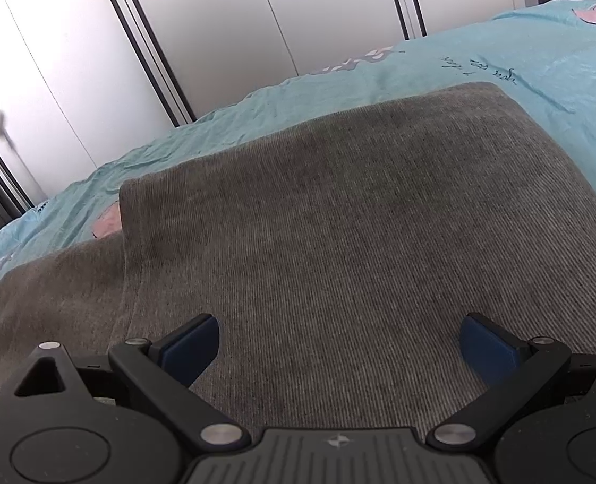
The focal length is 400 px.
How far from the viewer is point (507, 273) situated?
0.147 metres

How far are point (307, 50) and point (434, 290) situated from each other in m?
1.116

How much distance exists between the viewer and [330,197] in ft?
0.692

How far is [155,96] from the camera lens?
3.831ft

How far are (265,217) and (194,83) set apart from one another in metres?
1.097

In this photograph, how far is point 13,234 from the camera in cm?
52.3

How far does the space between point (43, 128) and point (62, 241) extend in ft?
3.784

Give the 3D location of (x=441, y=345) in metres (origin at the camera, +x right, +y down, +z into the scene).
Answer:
(0.054, 0.040, 0.139)

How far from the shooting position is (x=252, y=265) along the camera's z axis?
21.0 cm

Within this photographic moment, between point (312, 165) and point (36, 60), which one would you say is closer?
point (312, 165)

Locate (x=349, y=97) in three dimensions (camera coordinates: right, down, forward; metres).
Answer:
(0.046, -0.134, 0.345)

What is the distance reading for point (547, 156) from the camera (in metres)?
0.169

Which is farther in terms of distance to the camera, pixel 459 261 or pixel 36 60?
pixel 36 60

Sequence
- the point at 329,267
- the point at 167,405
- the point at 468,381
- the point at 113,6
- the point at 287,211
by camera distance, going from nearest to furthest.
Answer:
the point at 167,405 < the point at 468,381 < the point at 329,267 < the point at 287,211 < the point at 113,6

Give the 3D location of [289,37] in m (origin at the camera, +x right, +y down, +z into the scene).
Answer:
(-0.039, -0.618, 1.071)

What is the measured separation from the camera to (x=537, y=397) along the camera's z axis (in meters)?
0.063

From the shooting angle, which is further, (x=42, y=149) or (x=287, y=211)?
(x=42, y=149)

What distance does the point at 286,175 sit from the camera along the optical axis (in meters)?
0.225

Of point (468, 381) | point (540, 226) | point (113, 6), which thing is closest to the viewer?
point (468, 381)

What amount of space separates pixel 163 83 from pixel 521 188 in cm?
122.1

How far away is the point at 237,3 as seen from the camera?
1.001 m

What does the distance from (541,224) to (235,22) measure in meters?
1.141

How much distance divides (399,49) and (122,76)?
104.2 centimetres
